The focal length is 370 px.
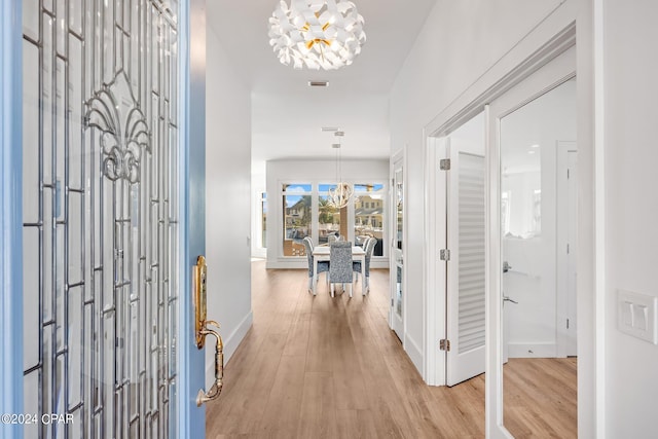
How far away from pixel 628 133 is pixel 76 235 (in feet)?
4.43

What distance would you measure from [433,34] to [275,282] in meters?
6.18

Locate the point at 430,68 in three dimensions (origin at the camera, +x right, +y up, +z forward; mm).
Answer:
(785, 1171, 2842)

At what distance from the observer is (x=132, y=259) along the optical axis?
32.9 inches

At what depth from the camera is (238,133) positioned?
12.8 feet

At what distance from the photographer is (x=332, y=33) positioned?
6.27 feet

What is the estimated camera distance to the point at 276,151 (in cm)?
877

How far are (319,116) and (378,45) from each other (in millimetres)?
2467

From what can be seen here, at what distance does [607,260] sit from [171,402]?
1.30 meters

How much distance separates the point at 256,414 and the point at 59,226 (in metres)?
2.27

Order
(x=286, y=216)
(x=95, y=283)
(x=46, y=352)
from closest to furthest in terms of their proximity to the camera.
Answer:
(x=46, y=352) < (x=95, y=283) < (x=286, y=216)

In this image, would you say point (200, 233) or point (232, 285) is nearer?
point (200, 233)

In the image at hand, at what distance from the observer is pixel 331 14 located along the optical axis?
1856mm

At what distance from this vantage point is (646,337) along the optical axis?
0.95 meters

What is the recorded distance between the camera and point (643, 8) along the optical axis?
0.97 meters

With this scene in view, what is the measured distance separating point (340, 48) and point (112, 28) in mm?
1520

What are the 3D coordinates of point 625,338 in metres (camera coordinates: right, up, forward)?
(0.84, -0.34, 1.03)

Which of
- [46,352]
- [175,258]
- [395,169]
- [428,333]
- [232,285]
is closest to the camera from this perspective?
[46,352]

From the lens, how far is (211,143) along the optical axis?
2.94m

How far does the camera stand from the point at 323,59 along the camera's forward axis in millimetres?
2150

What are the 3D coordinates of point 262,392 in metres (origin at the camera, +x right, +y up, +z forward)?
(-0.50, -1.31, 2.79)

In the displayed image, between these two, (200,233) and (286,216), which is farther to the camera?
(286,216)

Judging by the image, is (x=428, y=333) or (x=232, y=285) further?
(x=232, y=285)
